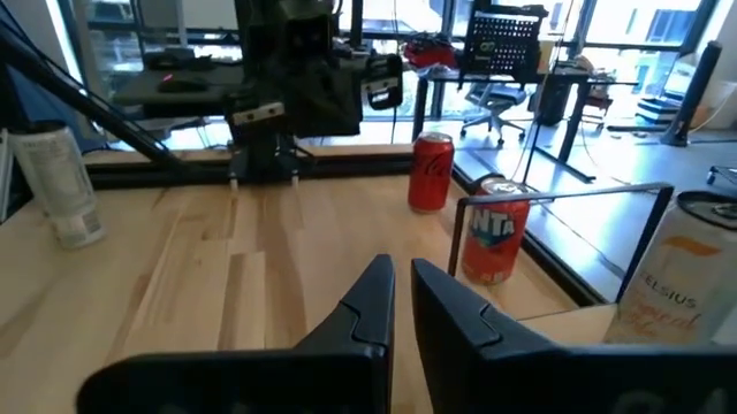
Query: Filling the blank in 'the red can seen at (433, 144) is to the ___ of the silver can seen at (42, 143)', which word makes it true, left or right?
Result: Right
Query: If the robot exchanged the positions of the silver can seen at (42, 143) and the red can seen at (433, 144), would the silver can seen at (42, 143) appear on the left or right of the red can seen at (433, 144)?
Result: Right
